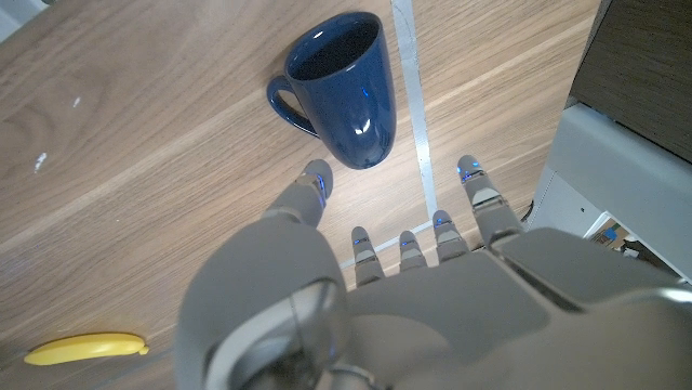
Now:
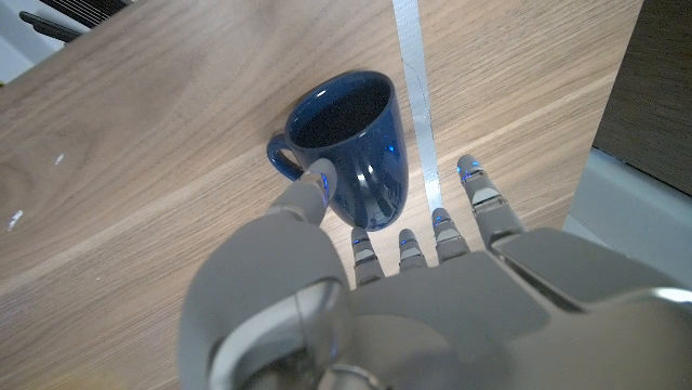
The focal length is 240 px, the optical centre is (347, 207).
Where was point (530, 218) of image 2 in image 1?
[510, 166]
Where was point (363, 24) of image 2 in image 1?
out of view
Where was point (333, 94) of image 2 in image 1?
[328, 36]
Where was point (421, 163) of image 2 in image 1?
[409, 110]
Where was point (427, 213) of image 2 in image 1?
[416, 161]
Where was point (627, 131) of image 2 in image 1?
[619, 87]
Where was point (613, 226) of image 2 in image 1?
[596, 183]
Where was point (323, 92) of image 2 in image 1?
[319, 34]
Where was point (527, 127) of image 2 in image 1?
[508, 73]
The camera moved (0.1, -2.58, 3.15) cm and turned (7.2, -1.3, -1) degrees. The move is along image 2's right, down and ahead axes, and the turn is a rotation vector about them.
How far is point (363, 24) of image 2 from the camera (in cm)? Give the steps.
Match in image 1: out of view, so can't triangulate
Estimated depth ≈ 18.5 cm
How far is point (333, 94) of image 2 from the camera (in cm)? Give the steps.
Match in image 1: (328, 36)
Lens distortion: small, but non-square pixels can throw off triangulation
Estimated depth ≈ 18.2 cm
